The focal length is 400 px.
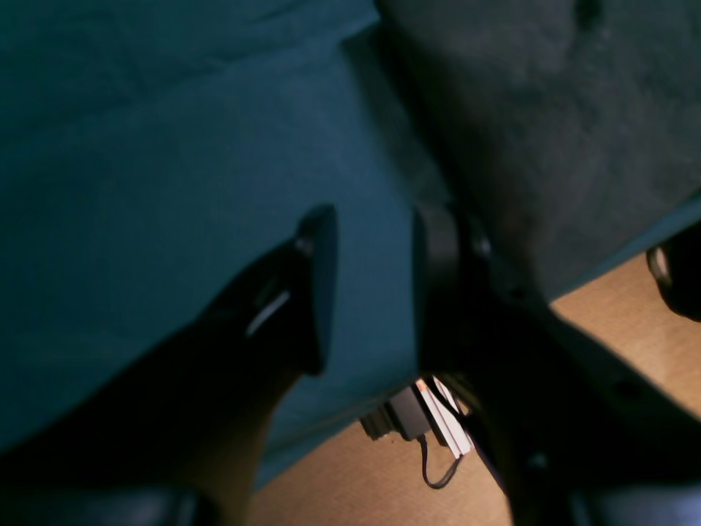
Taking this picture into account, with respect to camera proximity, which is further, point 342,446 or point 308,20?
point 342,446

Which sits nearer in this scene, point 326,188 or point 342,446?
point 326,188

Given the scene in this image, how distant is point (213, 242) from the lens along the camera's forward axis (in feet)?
0.639

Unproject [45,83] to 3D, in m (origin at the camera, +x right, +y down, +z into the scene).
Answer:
(-0.136, -0.080, 0.190)

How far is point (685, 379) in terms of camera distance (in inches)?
38.12

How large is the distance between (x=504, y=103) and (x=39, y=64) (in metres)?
0.214

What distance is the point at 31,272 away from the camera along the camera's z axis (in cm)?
19.2

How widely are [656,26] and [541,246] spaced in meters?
0.132

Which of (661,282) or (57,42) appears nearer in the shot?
(57,42)

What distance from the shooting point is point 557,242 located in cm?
19.0

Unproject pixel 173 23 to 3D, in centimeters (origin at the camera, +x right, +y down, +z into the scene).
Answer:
(-8.1, -11.1, 19.2)

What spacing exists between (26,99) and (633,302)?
1180 millimetres

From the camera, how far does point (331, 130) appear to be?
0.644ft

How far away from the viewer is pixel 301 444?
205 mm

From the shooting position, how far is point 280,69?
19.5cm

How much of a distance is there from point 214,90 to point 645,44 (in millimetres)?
218

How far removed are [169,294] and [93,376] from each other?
0.050 metres

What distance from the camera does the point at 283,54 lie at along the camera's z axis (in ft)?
0.639

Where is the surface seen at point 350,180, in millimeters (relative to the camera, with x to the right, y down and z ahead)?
(1, -41, 197)

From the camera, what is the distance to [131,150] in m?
0.193

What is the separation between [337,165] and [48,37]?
140 mm
